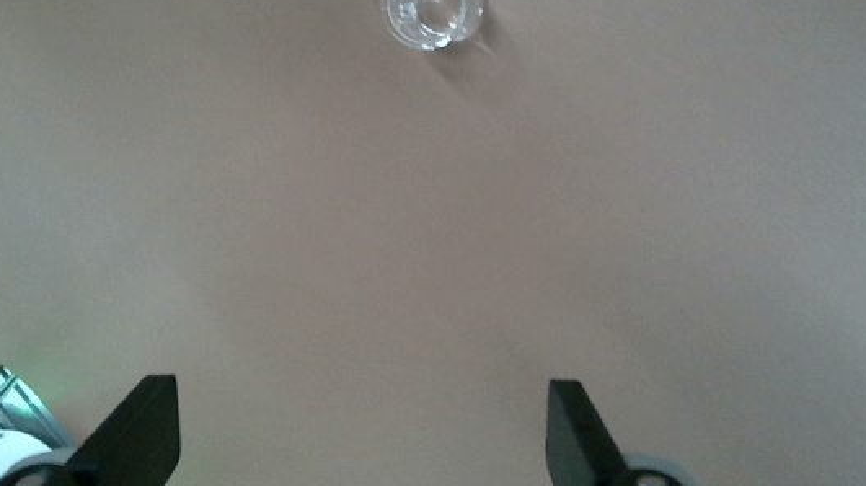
fingertips to the cup near 433,2 (centimeters):
29
